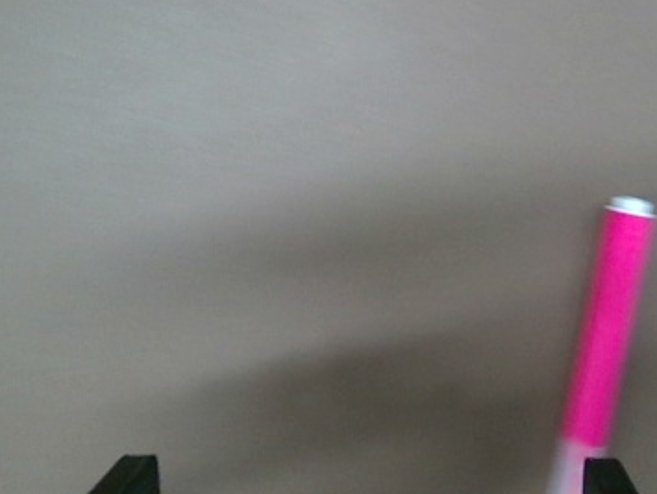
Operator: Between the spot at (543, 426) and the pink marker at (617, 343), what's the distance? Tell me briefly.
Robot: About 4.5 cm, straight-line.
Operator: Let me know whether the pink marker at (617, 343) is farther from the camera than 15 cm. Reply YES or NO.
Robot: YES
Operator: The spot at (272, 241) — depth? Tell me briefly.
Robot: About 27.1 cm from the camera.
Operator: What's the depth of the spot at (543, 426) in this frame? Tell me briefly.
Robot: It's about 28.5 cm away.
